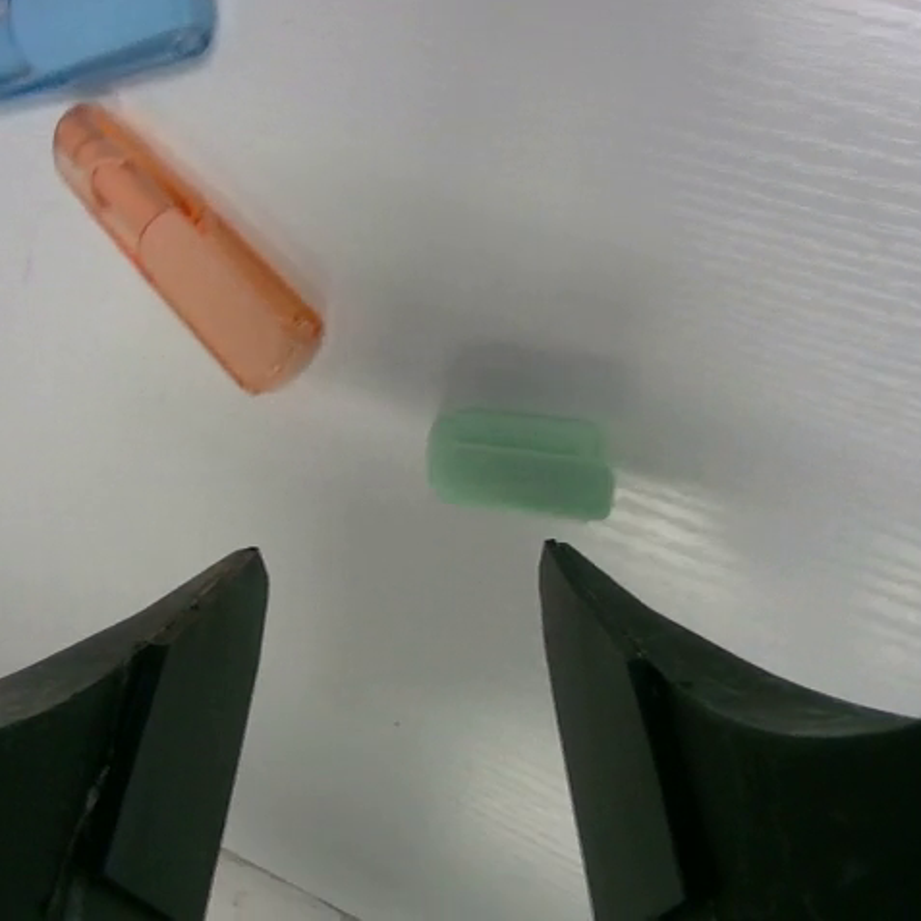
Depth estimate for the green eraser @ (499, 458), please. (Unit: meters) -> Approx. 0.172 meters
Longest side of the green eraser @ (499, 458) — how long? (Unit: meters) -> Approx. 0.043 meters
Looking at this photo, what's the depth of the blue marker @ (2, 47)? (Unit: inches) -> Approx. 7.2 inches
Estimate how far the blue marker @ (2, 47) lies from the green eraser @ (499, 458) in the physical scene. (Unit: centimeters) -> Approx. 15.5 centimeters
